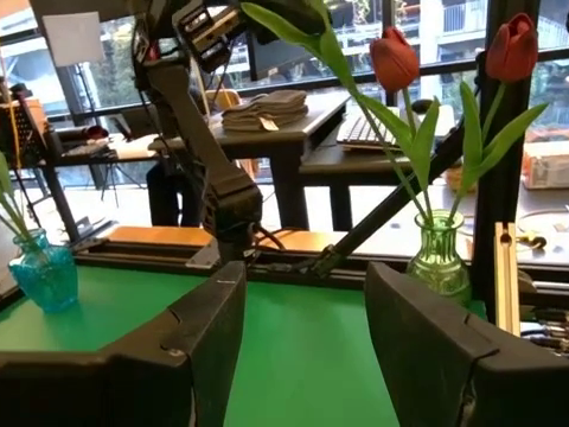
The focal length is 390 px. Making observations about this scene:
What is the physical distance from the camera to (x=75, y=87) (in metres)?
3.23

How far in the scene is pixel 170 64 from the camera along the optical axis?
58.5 cm

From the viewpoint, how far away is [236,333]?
8.7cm

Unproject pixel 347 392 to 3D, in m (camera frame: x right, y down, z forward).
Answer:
(0.064, 0.182, 0.391)

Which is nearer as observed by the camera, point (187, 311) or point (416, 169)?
point (187, 311)

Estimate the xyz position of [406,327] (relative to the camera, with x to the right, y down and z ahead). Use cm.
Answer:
(2.5, 2.4, 8.0)

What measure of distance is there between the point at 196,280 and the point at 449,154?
16.98 inches

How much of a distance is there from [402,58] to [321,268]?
332mm

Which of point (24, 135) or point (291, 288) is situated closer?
point (291, 288)

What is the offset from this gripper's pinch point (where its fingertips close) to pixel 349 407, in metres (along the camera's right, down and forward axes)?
(0.057, 0.169, 0.265)

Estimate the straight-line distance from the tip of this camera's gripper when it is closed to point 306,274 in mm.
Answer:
470

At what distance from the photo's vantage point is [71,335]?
1.784 ft

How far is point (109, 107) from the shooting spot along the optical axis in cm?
323.1

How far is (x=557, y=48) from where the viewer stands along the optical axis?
257.0cm

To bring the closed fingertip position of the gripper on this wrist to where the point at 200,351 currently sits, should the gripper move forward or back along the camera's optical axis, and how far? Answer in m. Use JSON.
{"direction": "back", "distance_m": 0.049}

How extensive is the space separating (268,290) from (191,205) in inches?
80.70

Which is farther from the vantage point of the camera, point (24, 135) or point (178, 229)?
point (24, 135)

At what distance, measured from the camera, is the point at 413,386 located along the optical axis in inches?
3.09

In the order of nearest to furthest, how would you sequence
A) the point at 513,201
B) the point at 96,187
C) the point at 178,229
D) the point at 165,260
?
the point at 513,201 → the point at 165,260 → the point at 178,229 → the point at 96,187

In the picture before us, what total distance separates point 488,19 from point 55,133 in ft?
8.44

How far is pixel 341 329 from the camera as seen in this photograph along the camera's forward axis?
0.48 m

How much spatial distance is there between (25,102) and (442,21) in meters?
2.71

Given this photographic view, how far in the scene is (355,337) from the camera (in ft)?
1.52

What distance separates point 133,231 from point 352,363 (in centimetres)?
62.9

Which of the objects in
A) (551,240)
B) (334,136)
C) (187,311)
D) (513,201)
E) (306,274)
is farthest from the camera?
(551,240)

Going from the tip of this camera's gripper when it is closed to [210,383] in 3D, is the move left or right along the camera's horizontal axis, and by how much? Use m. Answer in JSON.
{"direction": "left", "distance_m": 0.019}

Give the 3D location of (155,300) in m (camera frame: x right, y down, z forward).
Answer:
(-0.204, 0.139, 0.599)
